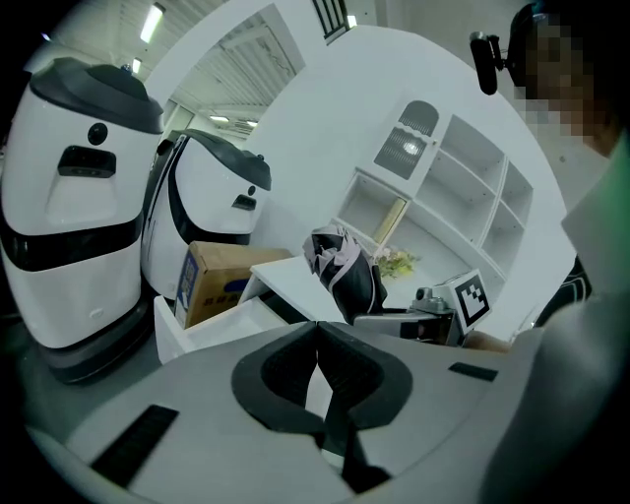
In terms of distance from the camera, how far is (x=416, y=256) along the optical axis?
2.688 feet

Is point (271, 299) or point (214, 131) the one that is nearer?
point (271, 299)

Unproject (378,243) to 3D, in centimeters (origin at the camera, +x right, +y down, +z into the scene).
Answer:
(28.9, -3.5, 65.3)

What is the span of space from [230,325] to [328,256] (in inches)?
15.60

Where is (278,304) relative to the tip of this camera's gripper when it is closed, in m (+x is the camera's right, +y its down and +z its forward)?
(-0.173, 0.182, 0.514)

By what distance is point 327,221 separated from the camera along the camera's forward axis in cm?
73.0

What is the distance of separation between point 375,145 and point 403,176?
8.25 inches

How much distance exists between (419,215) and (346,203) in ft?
1.308

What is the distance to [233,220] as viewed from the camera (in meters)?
0.711

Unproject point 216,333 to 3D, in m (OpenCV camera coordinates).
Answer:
(-0.265, 0.218, 0.323)

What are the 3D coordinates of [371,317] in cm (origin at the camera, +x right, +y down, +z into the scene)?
(6.6, 7.8, 16.0)

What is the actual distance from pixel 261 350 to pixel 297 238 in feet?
3.277

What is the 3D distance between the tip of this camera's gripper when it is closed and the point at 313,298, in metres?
0.342

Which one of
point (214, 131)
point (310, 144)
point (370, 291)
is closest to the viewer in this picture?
point (370, 291)

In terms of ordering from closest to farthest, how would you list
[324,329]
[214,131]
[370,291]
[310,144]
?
[324,329] < [370,291] < [310,144] < [214,131]

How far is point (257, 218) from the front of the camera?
35.35 inches

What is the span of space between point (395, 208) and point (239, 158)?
28.86 inches

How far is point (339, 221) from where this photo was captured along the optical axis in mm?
713

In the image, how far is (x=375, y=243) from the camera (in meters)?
0.655

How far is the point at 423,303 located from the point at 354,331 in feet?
0.538

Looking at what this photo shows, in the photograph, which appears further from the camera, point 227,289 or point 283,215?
point 283,215

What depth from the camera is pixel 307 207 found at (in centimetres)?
101.5

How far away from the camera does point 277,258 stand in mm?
788

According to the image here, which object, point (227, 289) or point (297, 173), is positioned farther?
point (297, 173)

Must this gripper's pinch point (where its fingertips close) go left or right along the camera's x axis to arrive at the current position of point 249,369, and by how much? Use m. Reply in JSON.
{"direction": "left", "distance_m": 0.035}

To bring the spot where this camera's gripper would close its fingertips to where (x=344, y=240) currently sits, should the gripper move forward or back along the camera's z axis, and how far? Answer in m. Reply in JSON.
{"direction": "forward", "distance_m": 0.087}

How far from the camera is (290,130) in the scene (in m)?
1.023
